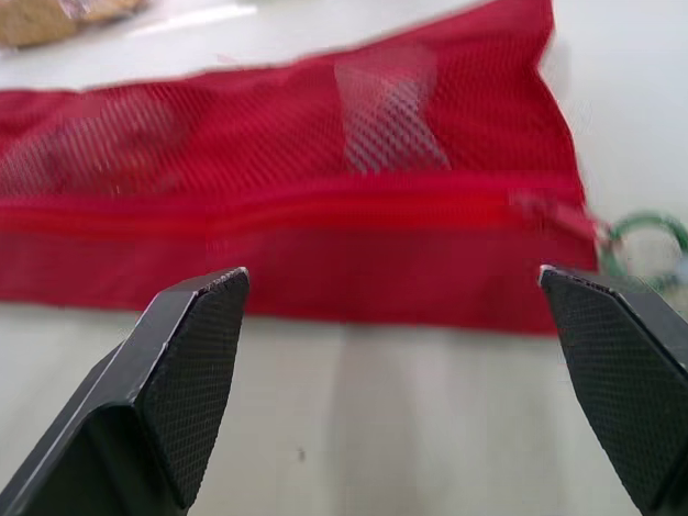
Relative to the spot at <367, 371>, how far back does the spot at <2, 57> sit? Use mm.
~366mm.

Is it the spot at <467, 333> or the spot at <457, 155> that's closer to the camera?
The spot at <467, 333>.

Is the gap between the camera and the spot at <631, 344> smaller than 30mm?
No.

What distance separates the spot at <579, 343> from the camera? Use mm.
~82mm.

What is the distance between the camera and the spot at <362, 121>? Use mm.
~157mm.

